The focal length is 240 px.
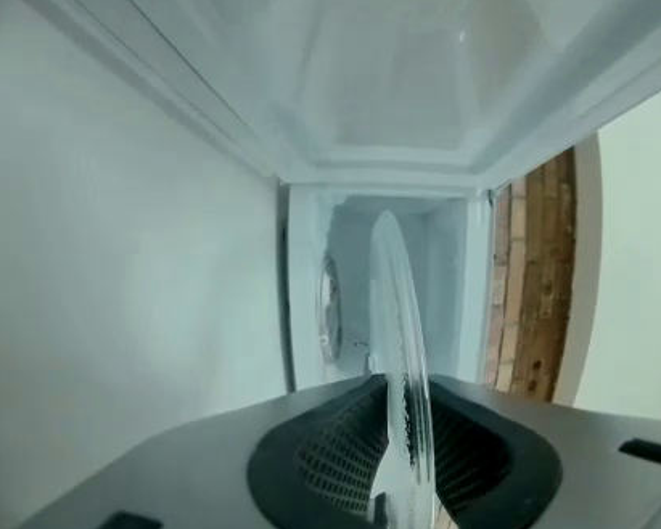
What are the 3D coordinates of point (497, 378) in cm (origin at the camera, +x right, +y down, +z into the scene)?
(48.5, 35.9, 58.7)

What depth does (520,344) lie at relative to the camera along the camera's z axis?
1.857 feet

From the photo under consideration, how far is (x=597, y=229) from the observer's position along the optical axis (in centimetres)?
38.4

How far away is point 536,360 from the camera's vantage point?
56.1 centimetres

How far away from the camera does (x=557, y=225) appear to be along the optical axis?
513mm

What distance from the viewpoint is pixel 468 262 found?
0.816 feet

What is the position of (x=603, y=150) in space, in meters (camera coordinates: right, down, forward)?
(0.693, -0.300, 0.342)

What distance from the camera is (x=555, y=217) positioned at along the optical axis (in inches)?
20.16

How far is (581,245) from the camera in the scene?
440 mm

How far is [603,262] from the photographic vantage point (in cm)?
37.5

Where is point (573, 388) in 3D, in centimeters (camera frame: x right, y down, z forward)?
(63.7, 36.2, 42.0)

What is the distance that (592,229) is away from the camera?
0.400m

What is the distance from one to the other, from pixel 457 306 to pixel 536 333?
572 mm
